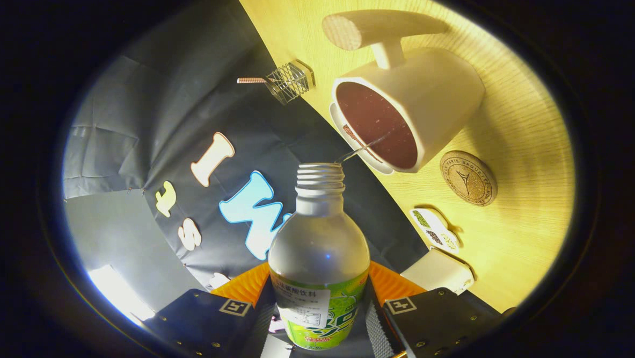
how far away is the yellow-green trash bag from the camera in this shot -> no yellow-green trash bag in this image
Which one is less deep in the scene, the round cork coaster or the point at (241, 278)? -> the point at (241, 278)
